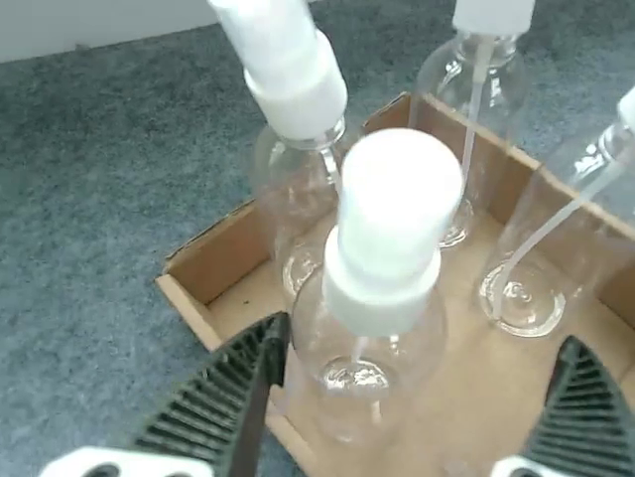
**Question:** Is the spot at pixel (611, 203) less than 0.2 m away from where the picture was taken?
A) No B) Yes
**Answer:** B

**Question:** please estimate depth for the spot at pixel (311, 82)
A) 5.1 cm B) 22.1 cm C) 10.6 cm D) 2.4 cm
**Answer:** C

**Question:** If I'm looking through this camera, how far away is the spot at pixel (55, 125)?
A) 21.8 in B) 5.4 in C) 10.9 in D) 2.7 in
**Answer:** C

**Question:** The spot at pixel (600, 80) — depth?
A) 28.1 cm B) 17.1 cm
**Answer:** A

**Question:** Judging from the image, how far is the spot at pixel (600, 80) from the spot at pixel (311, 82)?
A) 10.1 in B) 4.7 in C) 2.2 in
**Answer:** A

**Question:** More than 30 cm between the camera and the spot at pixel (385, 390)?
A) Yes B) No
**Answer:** B

